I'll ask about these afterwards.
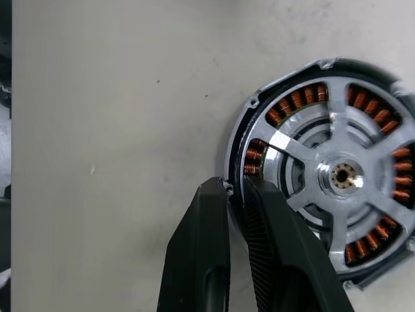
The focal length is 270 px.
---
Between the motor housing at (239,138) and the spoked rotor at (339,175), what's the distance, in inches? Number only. 1.6
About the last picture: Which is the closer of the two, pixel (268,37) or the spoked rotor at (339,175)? spoked rotor at (339,175)
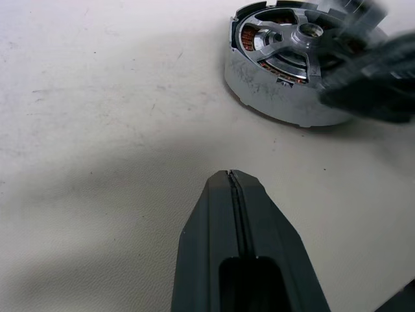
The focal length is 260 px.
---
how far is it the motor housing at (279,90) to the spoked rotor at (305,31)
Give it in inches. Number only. 1.7
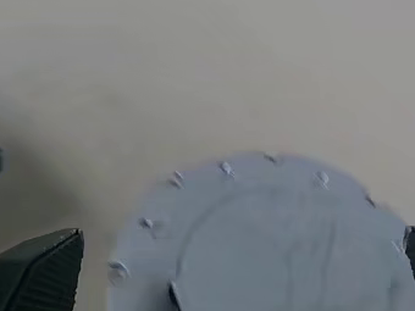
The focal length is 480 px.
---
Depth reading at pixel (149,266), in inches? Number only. 5.4
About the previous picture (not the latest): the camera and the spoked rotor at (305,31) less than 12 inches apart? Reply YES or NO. YES.
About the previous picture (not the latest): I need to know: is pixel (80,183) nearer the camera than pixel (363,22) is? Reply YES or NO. YES.
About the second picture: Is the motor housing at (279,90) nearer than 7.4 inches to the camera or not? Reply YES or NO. YES.
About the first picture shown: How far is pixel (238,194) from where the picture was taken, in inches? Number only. 3.9
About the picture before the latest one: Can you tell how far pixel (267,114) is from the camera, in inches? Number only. 5.6
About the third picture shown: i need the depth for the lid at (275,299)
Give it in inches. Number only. 4.9
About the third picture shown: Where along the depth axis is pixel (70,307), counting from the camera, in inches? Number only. 3.5
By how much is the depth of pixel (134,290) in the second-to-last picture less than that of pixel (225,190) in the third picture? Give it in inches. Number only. 2.5
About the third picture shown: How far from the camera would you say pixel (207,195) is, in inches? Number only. 5.9
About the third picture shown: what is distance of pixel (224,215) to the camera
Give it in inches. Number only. 5.7
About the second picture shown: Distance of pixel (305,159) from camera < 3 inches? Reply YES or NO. NO.
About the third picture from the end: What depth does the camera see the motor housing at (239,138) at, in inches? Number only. 4.1
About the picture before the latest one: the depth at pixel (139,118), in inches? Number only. 5.3
